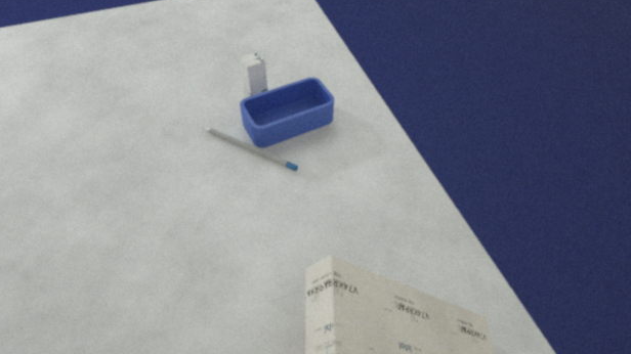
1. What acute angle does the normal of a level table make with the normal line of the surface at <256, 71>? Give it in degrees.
Approx. 89 degrees
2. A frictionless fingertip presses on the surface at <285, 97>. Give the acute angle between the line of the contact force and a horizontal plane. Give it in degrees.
Approx. 0 degrees
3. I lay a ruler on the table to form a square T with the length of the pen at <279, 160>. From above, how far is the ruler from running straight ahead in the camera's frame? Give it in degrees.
Approx. 29 degrees
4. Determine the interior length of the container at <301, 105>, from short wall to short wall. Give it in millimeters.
Approx. 95 mm
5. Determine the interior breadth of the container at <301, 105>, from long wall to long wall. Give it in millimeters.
Approx. 46 mm
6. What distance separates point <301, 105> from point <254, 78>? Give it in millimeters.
Approx. 66 mm
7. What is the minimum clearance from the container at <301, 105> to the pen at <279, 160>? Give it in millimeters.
Approx. 4 mm
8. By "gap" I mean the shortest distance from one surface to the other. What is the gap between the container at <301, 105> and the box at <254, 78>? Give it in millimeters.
Approx. 23 mm
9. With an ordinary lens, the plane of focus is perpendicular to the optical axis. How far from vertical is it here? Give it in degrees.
Approx. 52 degrees
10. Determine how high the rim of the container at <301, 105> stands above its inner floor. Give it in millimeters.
Approx. 27 mm
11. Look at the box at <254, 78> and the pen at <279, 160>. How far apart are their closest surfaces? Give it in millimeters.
Approx. 64 mm
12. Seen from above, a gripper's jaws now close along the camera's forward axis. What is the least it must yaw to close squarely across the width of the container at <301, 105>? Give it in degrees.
Approx. 28 degrees
